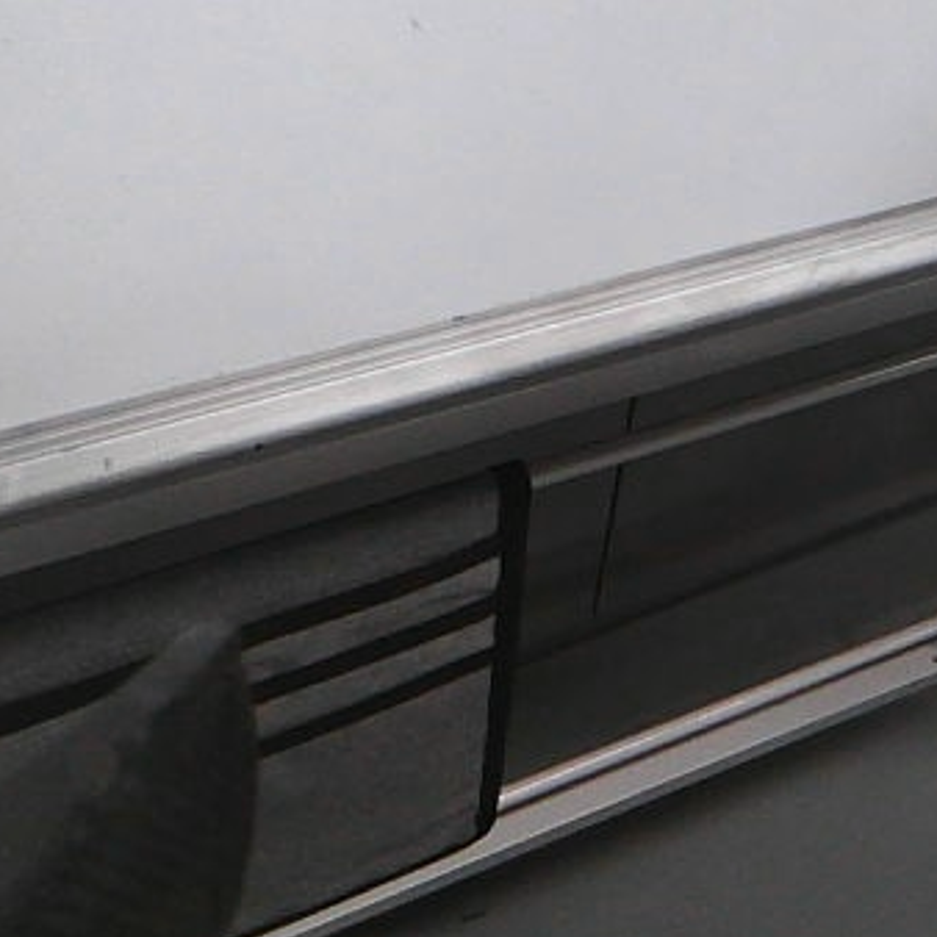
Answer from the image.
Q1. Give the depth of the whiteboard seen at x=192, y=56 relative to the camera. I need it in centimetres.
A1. 30.7

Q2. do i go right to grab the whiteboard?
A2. No

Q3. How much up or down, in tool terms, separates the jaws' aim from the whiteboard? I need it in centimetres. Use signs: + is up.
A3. 2.4

